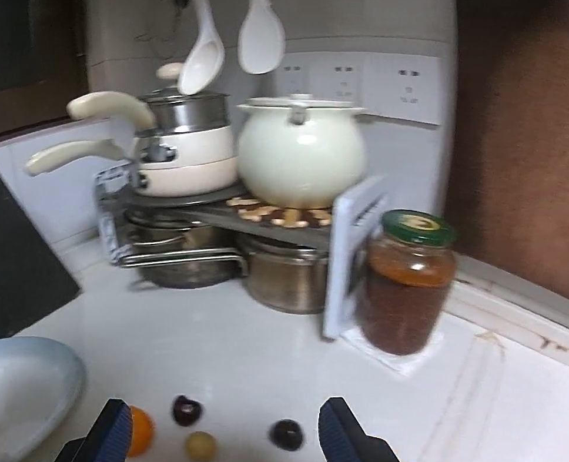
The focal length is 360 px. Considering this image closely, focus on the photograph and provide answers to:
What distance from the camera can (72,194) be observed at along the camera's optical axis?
0.53m

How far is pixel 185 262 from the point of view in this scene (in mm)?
450

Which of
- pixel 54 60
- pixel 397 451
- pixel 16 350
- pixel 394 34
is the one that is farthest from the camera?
pixel 54 60

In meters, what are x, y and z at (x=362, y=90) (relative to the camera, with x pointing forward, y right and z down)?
(0.470, 0.112, -0.197)

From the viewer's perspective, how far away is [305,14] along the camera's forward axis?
0.48 metres

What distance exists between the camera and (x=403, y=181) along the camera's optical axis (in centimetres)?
48.2

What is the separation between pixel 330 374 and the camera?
35.7cm

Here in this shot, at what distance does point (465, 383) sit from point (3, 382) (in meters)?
0.53

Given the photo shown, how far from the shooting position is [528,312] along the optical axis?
15.87 inches

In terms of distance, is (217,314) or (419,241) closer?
(419,241)

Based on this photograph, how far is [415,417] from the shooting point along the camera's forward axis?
0.988 ft

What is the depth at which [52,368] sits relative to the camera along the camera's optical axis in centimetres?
31.8

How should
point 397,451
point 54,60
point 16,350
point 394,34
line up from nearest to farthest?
point 397,451
point 16,350
point 394,34
point 54,60

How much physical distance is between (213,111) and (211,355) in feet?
1.05

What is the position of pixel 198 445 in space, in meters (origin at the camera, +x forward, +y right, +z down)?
(0.243, -0.064, 0.167)

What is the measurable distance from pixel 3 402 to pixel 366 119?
1.875 ft

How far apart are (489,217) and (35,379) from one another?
561 millimetres

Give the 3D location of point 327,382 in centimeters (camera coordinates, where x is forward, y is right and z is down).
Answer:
(34.5, 4.7, 15.1)

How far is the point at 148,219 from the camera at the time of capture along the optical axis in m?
0.48

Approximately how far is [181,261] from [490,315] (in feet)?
1.39

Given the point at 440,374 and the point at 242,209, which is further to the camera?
the point at 242,209

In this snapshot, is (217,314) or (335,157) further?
(217,314)

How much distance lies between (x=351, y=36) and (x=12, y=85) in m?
0.54
